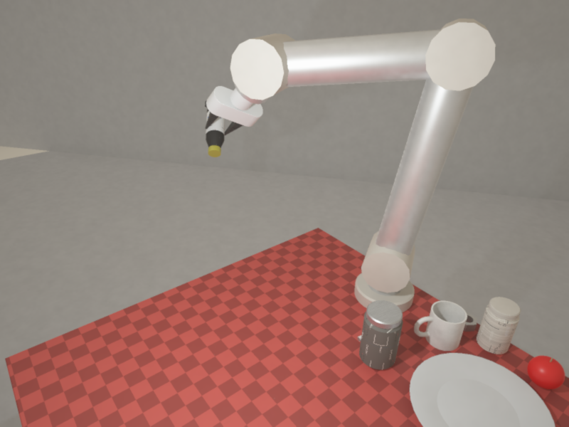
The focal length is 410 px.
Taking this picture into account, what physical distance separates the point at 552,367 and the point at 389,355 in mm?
301

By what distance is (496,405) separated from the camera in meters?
0.757

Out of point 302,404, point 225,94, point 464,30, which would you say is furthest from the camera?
point 225,94

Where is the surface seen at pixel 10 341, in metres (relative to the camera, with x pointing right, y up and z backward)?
(-1.314, -0.612, -1.968)

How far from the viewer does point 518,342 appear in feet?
6.570

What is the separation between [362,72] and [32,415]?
2.804 feet

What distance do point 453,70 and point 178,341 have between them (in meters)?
0.758

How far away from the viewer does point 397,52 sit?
71.9 cm

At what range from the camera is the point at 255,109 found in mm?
922

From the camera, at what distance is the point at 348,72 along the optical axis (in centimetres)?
75.2

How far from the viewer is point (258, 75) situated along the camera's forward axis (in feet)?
2.517

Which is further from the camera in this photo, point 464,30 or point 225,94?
point 225,94

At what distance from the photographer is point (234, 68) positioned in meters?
0.779

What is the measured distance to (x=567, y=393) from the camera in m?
0.786

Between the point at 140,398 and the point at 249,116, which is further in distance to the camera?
the point at 249,116

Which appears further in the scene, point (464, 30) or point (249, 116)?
point (249, 116)

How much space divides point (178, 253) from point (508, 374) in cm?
214.7

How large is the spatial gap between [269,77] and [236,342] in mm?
551

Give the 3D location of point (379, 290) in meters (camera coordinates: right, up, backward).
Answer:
(0.221, -0.180, -0.956)

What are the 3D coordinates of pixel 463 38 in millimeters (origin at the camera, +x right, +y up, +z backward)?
(293, 286, -673)

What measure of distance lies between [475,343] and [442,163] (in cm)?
40.5

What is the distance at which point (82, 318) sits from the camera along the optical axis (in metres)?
2.109

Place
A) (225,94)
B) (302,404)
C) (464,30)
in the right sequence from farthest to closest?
1. (225,94)
2. (302,404)
3. (464,30)
